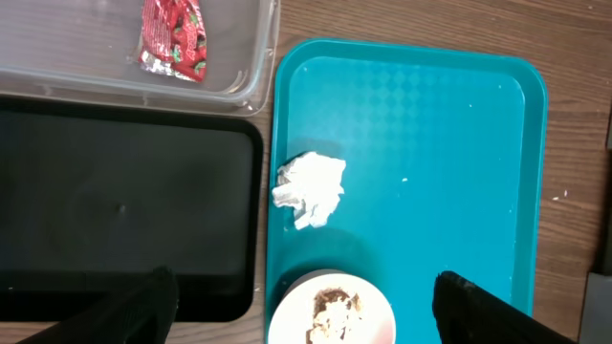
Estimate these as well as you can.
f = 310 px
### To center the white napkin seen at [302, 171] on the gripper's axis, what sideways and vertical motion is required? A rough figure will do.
3 mm left and 52 mm down

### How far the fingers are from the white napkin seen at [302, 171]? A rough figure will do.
Around 193 mm

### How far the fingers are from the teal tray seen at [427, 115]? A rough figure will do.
Around 295 mm

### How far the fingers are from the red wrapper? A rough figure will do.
Around 277 mm

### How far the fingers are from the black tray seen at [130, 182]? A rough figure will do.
Around 272 mm

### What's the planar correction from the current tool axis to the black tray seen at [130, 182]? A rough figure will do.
173 mm left and 69 mm down

